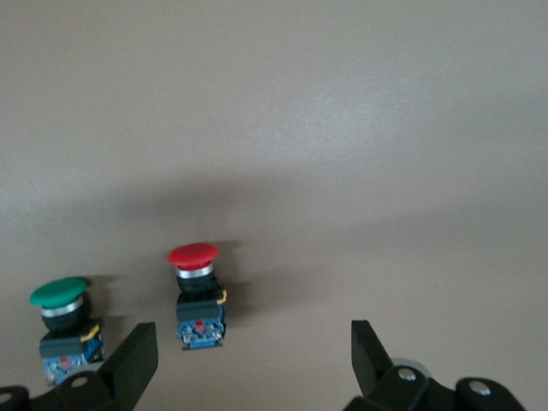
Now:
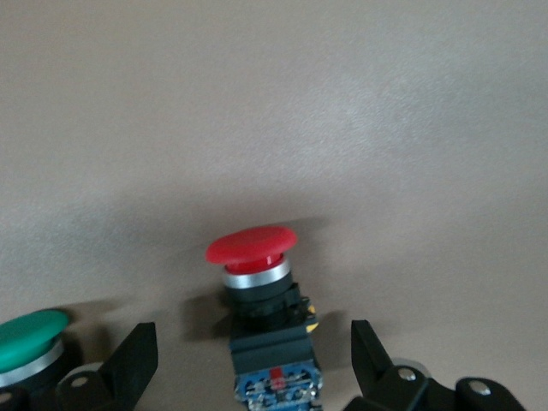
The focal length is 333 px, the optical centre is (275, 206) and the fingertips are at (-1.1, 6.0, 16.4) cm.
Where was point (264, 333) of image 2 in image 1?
[194, 302]
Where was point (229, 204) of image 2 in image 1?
[184, 228]
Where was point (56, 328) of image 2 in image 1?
[81, 288]
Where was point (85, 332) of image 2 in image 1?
[95, 292]
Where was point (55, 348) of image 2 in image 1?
[79, 300]
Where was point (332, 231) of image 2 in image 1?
[243, 249]
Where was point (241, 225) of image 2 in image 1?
[191, 240]
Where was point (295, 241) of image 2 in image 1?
[218, 254]
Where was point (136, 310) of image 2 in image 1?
[126, 283]
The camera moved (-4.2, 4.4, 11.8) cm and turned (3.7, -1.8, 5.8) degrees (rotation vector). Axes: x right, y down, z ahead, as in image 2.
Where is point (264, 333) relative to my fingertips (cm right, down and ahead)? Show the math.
Match in image 1: (194, 302)
Lens distortion: small
With the camera's turn undone = (194, 302) rotated by (-3.7, 1.8, -5.8) degrees = (215, 332)
Parallax in x = 215 − 264 = -49 px
Pixels from centre = 215 − 275 = -60 px
Depth = (focal length × move right − pixels from centre × move ahead) / parallax = (333 × (-4.2) − (-60) × 11.8) / (-49) = (-1398.6 − (-708)) / (-49) = -690.6 / (-49) = 14.1 cm
Right of the camera = (x − centre x) × depth / focal length = (264 − 275) × 14.1 / 333 = -0.5 cm
Down from the camera = (y − centre y) × depth / focal length = (333 − 206) × 14.1 / 333 = 5.4 cm
Offset = (right, down, depth) − fingertips = (-0.5, 5.4, 14.1) − (-1.1, 6.0, 16.4) = (0.6, -0.6, -2.3) cm
Between the fingers? yes
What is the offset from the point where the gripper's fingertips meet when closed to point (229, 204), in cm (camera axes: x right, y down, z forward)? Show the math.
Match in image 1: (184, 228)
Lens distortion: small
With the camera's turn undone = (184, 228) rotated by (-3.7, 1.8, -5.8) degrees = (198, 258)
Parallax in y = 258 − 204 = 54 px
Pixels from centre = 258 − 206 = 52 px
Depth = (focal length × move down − pixels from centre × move ahead) / parallax = (333 × 4.4 − 52 × 11.8) / 54 = (1465.2 − 613.6) / 54 = 851.6 / 54 = 15.8 cm
Right of the camera = (x − centre x) × depth / focal length = (229 − 275) × 15.8 / 333 = -2.2 cm
Down from the camera = (y − centre y) × depth / focal length = (204 − 206) × 15.8 / 333 = -0.1 cm
Offset = (right, down, depth) − fingertips = (-2.2, -0.1, 15.8) − (-1.1, 6.0, 16.4) = (-1.1, -6.1, -0.6) cm
Between the fingers? no
